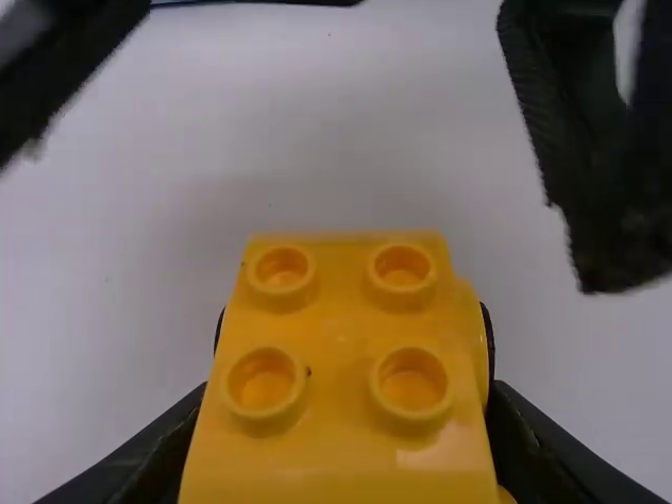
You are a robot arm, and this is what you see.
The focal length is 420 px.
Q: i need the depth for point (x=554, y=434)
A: 6.2 centimetres.
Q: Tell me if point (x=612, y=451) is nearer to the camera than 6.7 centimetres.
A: No.
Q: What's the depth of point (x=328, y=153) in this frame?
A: 18.8 centimetres.
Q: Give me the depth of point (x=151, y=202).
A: 17.3 centimetres.
